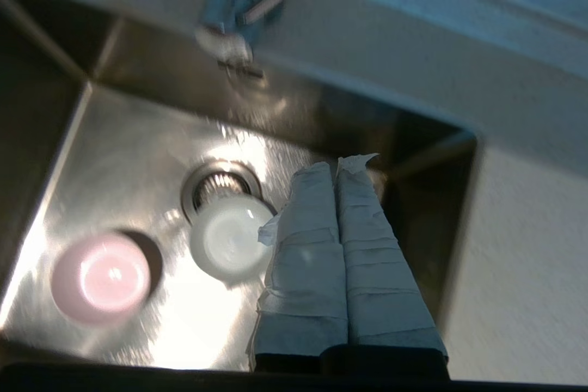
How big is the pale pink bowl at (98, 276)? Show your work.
Physical size: about 12.5 cm
Endpoints: (80, 240), (120, 320)
Size in pixels = sqrt((120 - 80)^2 + (320 - 240)^2) = 89 px
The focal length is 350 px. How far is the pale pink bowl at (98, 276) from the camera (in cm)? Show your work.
Distance = focal length * physical size / size in pixels = 350 * 12.5 / 89 = 49.2 cm
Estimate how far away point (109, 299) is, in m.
0.492
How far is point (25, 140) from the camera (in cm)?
43.8
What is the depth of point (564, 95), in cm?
35.9
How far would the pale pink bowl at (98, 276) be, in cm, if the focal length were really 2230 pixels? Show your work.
Distance = focal length * physical size / size in pixels = 2230 * 12.5 / 89 = 313.2 cm
